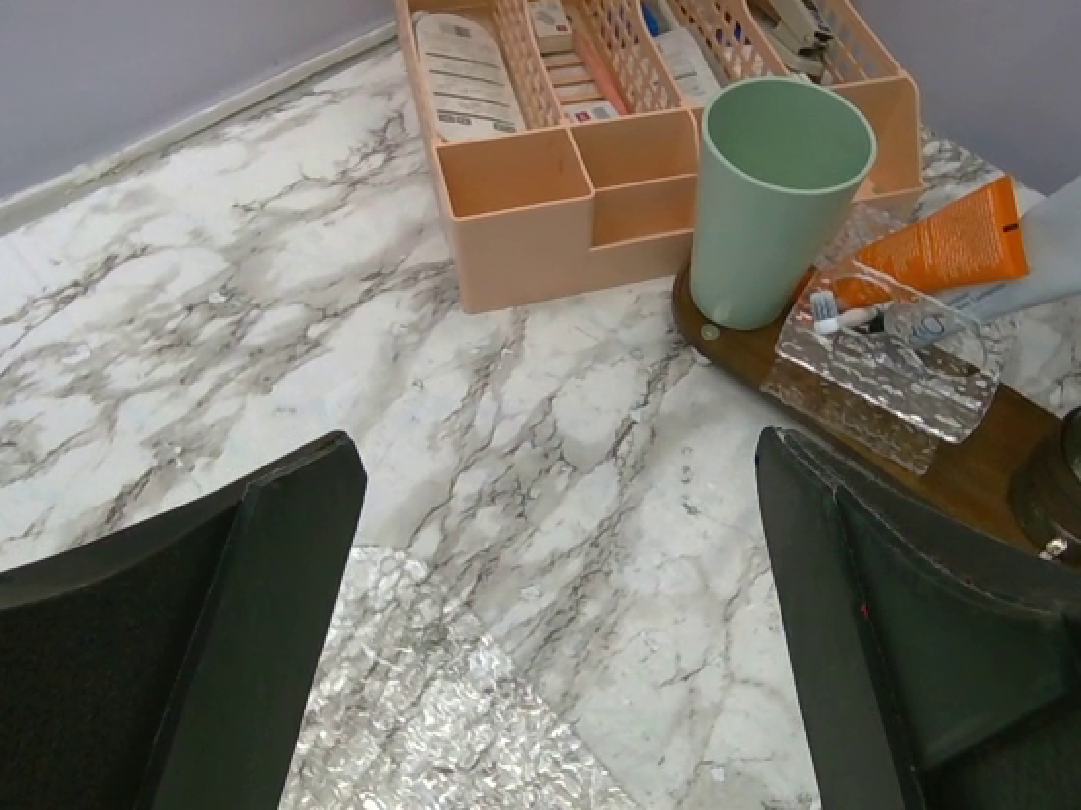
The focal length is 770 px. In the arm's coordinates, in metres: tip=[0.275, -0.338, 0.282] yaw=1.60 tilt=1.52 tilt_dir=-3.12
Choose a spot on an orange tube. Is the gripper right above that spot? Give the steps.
Orange tube: pixel (962, 244)
Where the gripper would land: (547, 724)
Gap right in the picture ≈ 0.188 m
Gap up in the picture ≈ 0.176 m
Picture right, in the arm's axes = (cos(yaw), sin(yaw)) = (cos(1.60), sin(1.60)) = (-0.029, 1.000)
Picture up, in the arm's axes = (-sin(yaw), cos(yaw)) = (-1.000, -0.029)
Move = gap right · picture right + gap up · picture up = 0.188 · (-0.029, 1.000) + 0.176 · (-1.000, -0.029) = (-0.181, 0.183) m
Goal = tip + move = (0.275, -0.338) + (-0.181, 0.183) = (0.094, -0.155) m
Distance to move = √((-0.181)² + 0.183²) = 0.257 m
Lined up (within 0.02 m)? 0.257 ≥ 0.02, so no
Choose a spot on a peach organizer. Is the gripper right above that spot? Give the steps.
Peach organizer: pixel (555, 209)
Where the gripper would land: (547, 724)
Gap right in the picture ≈ -0.003 m
Gap up in the picture ≈ 0.251 m
Picture right, in the arm's axes = (cos(yaw), sin(yaw)) = (cos(1.60), sin(1.60)) = (-0.029, 1.000)
Picture up, in the arm's axes = (-sin(yaw), cos(yaw)) = (-1.000, -0.029)
Move = gap right · picture right + gap up · picture up = -0.003 · (-0.029, 1.000) + 0.251 · (-1.000, -0.029) = (-0.251, -0.010) m
Goal = tip + move = (0.275, -0.338) + (-0.251, -0.010) = (0.024, -0.348) m
Distance to move = √((-0.251)² + (-0.010)²) = 0.251 m
Lined up (within 0.02 m)? 0.251 ≥ 0.02, so no
